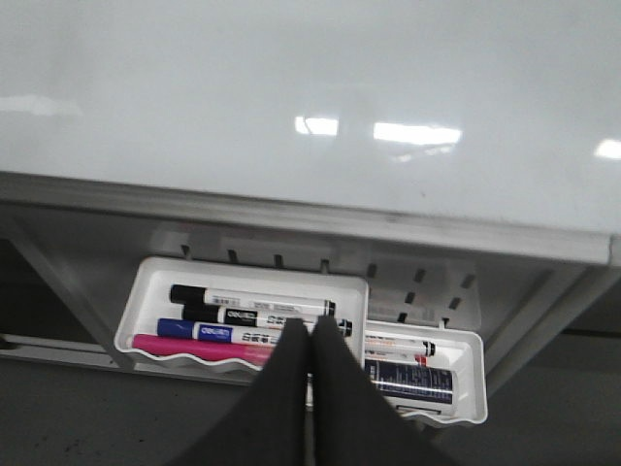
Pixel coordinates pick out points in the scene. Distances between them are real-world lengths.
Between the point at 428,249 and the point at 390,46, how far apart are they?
115 millimetres

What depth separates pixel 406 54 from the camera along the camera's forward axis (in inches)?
9.91

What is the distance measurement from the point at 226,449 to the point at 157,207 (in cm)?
23.5

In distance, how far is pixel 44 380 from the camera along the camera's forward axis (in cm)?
104.5

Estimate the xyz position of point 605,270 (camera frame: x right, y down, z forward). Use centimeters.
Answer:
(16.5, 2.7, 27.1)

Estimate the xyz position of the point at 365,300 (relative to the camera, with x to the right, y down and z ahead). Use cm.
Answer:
(4.3, 6.5, 39.9)

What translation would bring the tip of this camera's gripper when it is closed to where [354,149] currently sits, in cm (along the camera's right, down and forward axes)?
(2.2, -7.3, 15.0)

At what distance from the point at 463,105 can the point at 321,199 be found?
9.2 cm

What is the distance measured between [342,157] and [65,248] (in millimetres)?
284

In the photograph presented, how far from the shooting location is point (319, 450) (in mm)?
87

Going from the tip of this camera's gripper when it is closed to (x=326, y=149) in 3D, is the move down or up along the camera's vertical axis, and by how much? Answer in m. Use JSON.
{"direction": "up", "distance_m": 0.073}

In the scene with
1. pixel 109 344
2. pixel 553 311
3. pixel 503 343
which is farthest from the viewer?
pixel 109 344

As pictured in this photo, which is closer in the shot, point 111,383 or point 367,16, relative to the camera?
point 367,16

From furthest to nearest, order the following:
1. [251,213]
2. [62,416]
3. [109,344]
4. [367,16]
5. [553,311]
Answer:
[62,416] > [109,344] > [553,311] > [251,213] > [367,16]

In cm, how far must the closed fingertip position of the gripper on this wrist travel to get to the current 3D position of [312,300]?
29.3

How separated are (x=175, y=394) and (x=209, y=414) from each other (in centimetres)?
8.8

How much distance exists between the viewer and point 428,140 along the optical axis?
26.2 cm

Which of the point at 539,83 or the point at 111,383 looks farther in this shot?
the point at 111,383

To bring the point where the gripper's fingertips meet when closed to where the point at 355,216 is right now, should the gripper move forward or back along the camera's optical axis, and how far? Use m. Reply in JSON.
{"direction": "forward", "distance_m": 0.159}

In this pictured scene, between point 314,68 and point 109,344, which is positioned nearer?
point 314,68

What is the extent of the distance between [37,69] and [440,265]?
0.994 ft

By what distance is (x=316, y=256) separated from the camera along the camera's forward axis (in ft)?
1.290

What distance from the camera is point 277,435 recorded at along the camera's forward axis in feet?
0.222

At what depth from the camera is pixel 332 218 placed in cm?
27.7

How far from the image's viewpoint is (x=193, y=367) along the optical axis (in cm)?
39.4

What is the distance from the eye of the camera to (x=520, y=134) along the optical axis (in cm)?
25.7

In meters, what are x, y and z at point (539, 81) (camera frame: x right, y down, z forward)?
(0.117, -0.074, 0.249)
